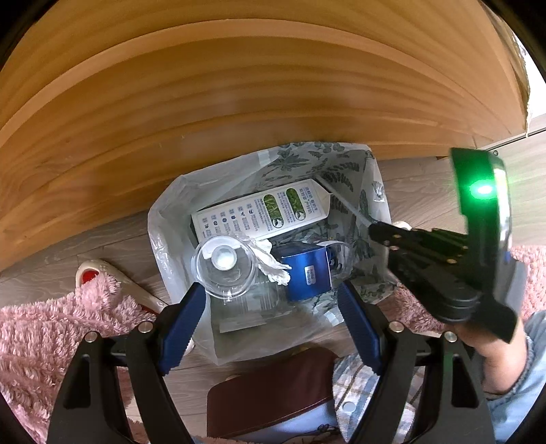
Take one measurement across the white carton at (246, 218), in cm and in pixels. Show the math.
True span: about 21.5 cm
Endpoints: (196, 233), (330, 196)
Span in the image = sqrt((330 - 196)^2 + (233 - 196)^2) = 139 px
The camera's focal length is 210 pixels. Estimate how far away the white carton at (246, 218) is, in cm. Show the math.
Depth = focal length * true span / span in the image = 210 * 21.5 / 139 = 32.5 cm
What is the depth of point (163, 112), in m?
0.10
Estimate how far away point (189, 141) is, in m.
0.14
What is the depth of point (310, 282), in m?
0.26
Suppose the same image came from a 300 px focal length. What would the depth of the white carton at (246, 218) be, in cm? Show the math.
Depth = focal length * true span / span in the image = 300 * 21.5 / 139 = 46.4 cm
